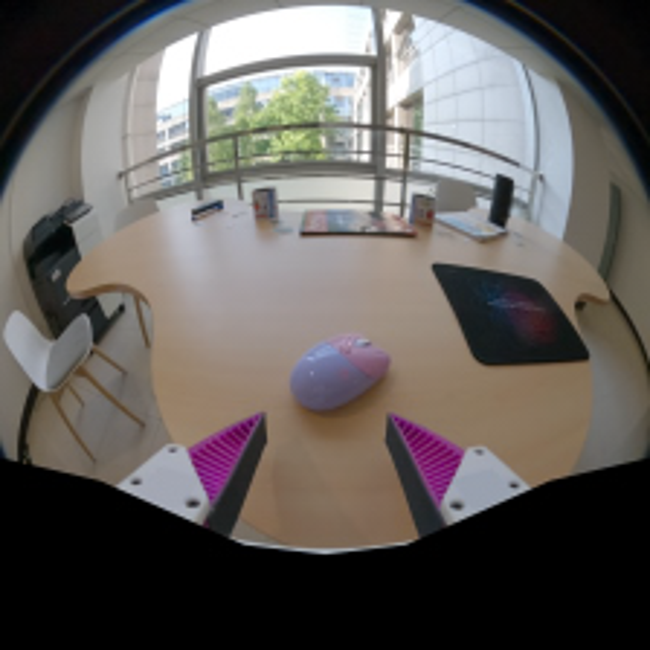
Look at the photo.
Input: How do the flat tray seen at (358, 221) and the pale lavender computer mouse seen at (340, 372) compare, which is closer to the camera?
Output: The pale lavender computer mouse is closer to the camera.
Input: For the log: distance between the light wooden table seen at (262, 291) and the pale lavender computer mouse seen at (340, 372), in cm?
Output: I get 20.8 cm.
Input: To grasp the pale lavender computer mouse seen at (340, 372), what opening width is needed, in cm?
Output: Maybe 5.7 cm.
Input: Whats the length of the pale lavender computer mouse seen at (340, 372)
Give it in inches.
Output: About 3.5 in, I think.
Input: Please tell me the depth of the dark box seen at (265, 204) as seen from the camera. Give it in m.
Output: Roughly 0.631 m from the viewpoint.
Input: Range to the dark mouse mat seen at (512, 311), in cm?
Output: The depth is 32.9 cm.
